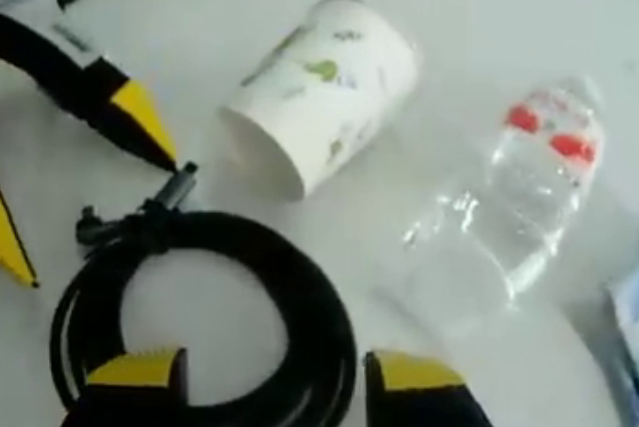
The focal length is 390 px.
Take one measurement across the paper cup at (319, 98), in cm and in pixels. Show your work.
True size: about 5.5 cm
Edge pixels: (271, 52), (366, 143)
Size in the image = sqrt((366 - 271)^2 + (143 - 52)^2) = 132 px
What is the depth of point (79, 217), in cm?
17.8
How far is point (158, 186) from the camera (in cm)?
18.9
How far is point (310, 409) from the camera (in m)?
0.113
